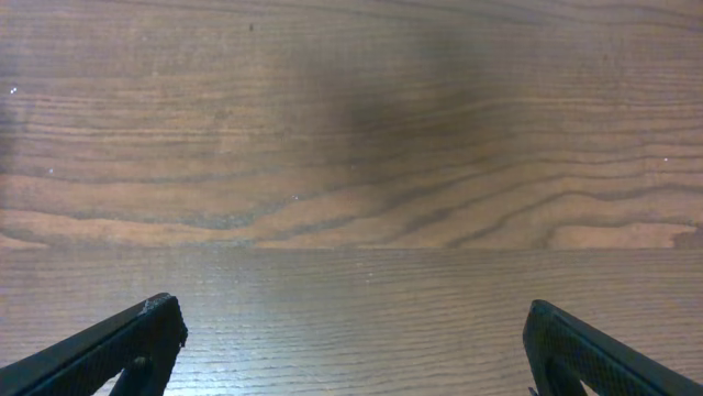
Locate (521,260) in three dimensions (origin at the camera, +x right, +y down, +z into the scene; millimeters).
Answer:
(131, 48, 269)

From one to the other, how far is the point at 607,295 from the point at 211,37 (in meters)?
0.369

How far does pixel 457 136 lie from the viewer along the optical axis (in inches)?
11.21

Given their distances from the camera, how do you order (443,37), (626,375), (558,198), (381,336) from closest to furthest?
1. (626,375)
2. (381,336)
3. (558,198)
4. (443,37)

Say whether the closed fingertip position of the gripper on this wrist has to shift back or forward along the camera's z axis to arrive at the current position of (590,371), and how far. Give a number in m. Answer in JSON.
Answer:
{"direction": "back", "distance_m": 0.026}

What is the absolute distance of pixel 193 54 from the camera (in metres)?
0.282

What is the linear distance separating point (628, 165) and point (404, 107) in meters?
0.192

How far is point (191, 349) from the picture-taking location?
0.240m

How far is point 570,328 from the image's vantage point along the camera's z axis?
0.075 metres

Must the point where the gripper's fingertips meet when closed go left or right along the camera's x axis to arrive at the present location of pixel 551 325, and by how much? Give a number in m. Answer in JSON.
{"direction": "right", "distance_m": 0.047}

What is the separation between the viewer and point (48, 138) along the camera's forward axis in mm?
261

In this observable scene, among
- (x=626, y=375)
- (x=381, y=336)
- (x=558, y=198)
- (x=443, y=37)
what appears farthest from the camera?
(x=443, y=37)

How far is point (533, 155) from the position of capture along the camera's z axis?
0.286 metres

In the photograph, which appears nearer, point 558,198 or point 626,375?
point 626,375

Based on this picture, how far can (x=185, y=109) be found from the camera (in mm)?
273

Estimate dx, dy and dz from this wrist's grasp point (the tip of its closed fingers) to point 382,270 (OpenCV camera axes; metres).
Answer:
(0.025, 0.019, 0.165)

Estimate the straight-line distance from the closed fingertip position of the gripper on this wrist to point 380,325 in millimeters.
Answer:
169

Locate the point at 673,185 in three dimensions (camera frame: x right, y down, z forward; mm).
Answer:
(268, -9, 290)

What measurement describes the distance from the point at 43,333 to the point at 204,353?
107mm

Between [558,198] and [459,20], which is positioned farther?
[459,20]

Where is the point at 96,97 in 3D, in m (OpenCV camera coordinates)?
(-0.193, -0.075, 0.270)

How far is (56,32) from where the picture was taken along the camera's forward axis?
0.277 m

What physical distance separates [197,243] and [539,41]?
1.073ft

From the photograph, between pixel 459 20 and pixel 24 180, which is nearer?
pixel 24 180

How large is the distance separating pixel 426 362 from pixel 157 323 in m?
0.211

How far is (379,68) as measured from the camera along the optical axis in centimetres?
29.2

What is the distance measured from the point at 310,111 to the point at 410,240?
0.126 metres
